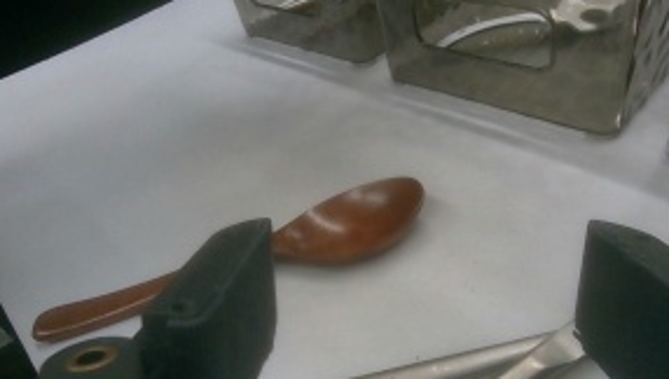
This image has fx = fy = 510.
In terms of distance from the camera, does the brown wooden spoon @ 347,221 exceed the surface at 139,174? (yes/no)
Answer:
no
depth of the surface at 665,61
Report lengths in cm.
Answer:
25.3 cm
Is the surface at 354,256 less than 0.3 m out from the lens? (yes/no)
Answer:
yes
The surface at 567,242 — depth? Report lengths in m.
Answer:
0.203 m
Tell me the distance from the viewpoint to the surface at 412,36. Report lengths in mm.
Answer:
295 mm
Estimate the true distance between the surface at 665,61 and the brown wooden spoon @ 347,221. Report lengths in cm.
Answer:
18.8 cm
